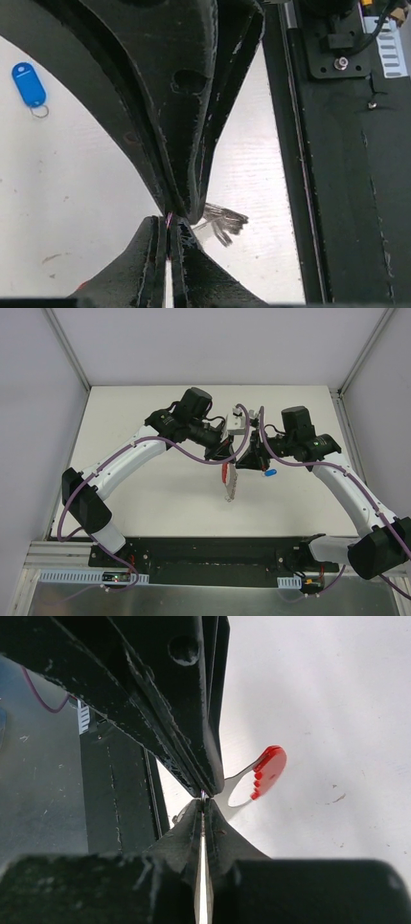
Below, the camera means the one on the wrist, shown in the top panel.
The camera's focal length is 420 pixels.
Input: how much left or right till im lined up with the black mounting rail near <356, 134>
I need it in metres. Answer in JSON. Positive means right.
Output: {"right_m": 0.192}
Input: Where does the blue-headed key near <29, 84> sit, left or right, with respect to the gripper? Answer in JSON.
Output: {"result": "left"}
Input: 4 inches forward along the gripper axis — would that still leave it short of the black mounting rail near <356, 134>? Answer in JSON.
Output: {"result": true}
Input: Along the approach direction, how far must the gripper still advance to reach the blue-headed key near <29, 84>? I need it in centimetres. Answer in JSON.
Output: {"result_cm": 24.1}
